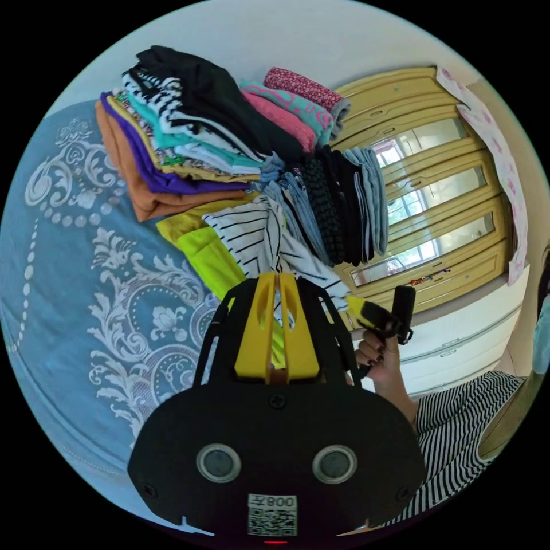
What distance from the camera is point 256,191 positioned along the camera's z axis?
51.9 cm

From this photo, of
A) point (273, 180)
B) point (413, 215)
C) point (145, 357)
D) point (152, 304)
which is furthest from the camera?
point (413, 215)

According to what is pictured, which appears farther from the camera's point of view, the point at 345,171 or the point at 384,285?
the point at 384,285

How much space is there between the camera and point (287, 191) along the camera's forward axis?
1.819 feet

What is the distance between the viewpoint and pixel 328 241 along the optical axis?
22.52 inches

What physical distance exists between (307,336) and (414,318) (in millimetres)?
1754

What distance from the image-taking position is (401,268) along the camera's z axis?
107.3cm

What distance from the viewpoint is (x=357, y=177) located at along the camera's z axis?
0.46m

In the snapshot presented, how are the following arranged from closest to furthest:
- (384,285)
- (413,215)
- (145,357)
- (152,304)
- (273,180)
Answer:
(145,357)
(152,304)
(273,180)
(413,215)
(384,285)

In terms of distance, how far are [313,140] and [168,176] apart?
54.3 centimetres

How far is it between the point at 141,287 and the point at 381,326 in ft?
1.25

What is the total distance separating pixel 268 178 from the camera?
577mm

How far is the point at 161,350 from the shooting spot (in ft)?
0.59

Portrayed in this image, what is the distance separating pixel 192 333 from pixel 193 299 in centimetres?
5.4

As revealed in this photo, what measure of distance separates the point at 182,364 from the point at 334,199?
61.4 centimetres

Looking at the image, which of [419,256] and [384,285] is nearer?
[419,256]

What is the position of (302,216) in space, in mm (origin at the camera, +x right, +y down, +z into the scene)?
(90, -241, 570)

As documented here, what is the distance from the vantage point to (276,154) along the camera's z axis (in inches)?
18.99

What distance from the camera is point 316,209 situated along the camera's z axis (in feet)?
1.77

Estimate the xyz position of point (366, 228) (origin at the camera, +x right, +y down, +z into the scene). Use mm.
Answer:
(338, -199, 539)

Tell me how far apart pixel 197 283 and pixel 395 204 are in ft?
3.98

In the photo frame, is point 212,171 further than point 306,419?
Yes

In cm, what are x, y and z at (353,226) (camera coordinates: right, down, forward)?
(27.5, -20.0, 53.3)
